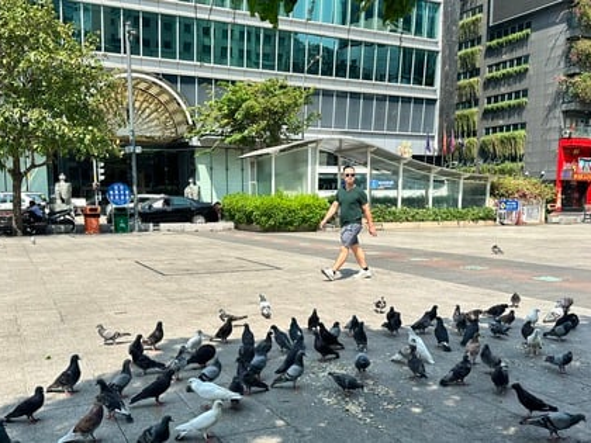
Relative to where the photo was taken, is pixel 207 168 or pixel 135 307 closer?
pixel 135 307

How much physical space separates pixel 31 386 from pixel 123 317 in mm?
2336

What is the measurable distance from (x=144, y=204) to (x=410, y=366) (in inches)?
848

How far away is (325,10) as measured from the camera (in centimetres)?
3713

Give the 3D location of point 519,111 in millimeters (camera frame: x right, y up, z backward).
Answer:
(21426, 10478, -47589)

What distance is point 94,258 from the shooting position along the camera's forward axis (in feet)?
41.3

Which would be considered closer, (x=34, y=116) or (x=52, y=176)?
(x=34, y=116)

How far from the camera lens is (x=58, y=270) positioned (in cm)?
1049

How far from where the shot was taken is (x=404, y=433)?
3424mm

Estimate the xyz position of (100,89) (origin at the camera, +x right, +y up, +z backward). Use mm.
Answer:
(-7592, 5155, -19385)

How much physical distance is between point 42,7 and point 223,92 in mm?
16406

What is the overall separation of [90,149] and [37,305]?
40.2 feet

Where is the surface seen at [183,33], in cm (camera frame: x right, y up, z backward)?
(-733, 1237, -3264)

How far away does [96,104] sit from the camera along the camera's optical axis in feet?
63.3

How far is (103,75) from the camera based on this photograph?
19.6 m

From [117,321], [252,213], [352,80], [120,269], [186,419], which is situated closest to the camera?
[186,419]

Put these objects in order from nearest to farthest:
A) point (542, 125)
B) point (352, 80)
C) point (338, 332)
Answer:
point (338, 332) < point (352, 80) < point (542, 125)

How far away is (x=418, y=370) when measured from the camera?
14.5ft

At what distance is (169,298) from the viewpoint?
7.71 metres

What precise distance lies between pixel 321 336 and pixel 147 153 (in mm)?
31991

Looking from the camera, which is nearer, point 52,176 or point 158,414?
point 158,414

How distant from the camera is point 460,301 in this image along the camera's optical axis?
7.71 metres

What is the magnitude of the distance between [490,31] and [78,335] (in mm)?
54179
